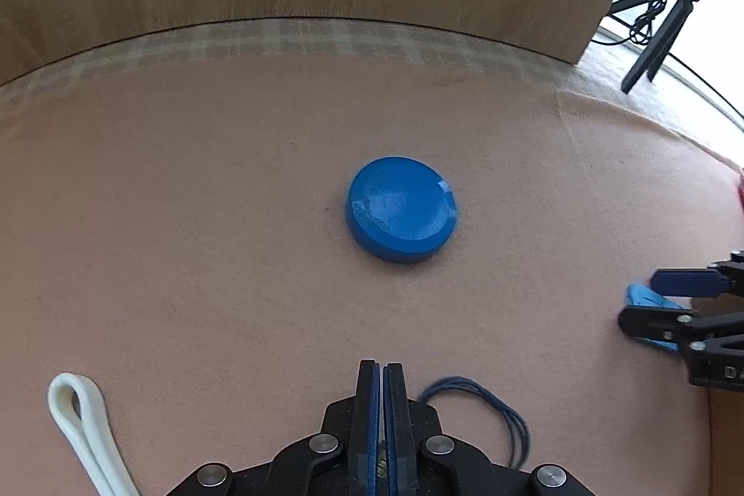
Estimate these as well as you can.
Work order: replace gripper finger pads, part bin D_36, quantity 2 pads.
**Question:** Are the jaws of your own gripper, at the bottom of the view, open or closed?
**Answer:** Closed

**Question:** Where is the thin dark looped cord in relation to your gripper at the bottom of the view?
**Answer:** The dark looped cord is just to the right of the gripper's jaws.

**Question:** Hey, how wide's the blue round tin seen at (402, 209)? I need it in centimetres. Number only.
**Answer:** 5.0

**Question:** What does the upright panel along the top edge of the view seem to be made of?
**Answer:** Wood

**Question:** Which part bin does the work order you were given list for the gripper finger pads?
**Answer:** The work order lists part bin D_36 for the gripper finger pads.

